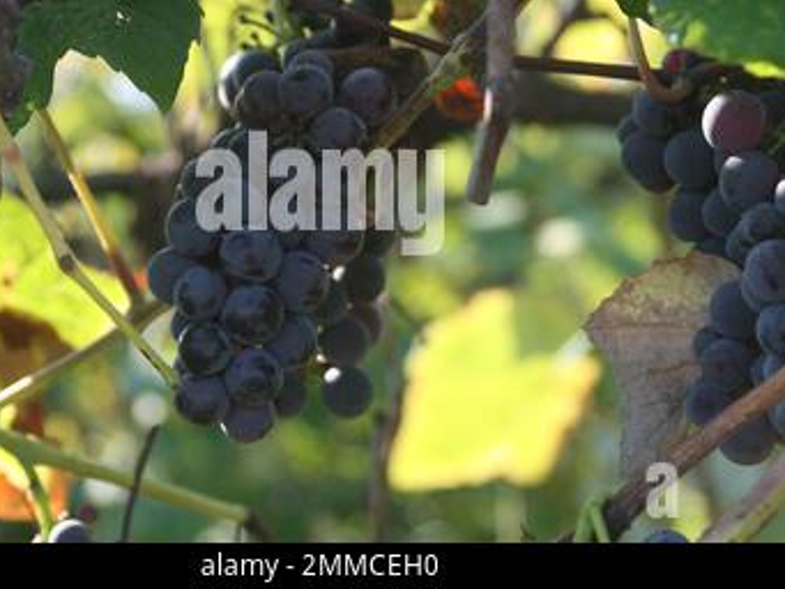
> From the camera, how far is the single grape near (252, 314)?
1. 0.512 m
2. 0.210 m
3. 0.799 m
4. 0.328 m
3. 0.799 m
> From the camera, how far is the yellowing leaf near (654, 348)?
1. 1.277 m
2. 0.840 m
2. 0.840 m
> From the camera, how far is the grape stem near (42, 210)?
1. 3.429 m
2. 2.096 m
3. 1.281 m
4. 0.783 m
4. 0.783 m
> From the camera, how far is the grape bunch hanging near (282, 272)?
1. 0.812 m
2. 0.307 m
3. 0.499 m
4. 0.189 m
1. 0.812 m
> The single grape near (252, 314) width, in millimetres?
18 mm
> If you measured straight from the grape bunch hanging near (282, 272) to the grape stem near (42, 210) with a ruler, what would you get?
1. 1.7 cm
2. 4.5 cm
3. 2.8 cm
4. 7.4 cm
4. 7.4 cm
